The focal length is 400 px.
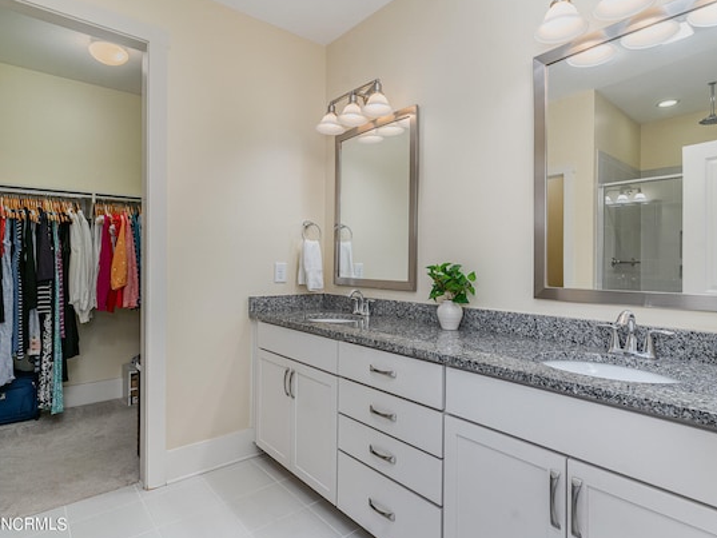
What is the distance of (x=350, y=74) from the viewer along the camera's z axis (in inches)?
102

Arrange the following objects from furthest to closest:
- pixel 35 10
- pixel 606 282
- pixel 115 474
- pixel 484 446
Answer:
pixel 115 474 → pixel 35 10 → pixel 606 282 → pixel 484 446

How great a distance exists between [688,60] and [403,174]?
1.28 m

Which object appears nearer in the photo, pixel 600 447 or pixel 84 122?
pixel 600 447

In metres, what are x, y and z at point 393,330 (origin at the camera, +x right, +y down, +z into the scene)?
(0.16, 0.27, 1.80)

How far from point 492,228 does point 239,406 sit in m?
1.78

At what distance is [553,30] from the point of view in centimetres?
136

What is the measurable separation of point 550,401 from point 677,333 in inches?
22.7

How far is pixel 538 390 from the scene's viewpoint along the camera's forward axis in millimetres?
1070

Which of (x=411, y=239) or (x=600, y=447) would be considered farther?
(x=411, y=239)

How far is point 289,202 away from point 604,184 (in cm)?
179

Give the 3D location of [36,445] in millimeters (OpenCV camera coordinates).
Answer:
(-1998, 1096, 2601)

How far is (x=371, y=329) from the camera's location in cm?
183

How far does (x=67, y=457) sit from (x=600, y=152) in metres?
3.17

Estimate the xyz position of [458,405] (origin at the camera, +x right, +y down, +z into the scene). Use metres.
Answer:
(0.32, 0.43, 1.26)

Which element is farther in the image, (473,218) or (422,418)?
(473,218)

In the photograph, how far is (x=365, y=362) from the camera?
1.61 metres

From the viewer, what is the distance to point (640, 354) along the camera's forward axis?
4.24ft

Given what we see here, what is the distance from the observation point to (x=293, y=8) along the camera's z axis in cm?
237

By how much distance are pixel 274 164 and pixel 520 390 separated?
2.01 meters

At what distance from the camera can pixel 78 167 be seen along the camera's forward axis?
3298mm

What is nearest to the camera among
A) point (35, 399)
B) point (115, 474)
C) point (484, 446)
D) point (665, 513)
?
point (665, 513)

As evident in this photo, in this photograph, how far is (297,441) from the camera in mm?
2026
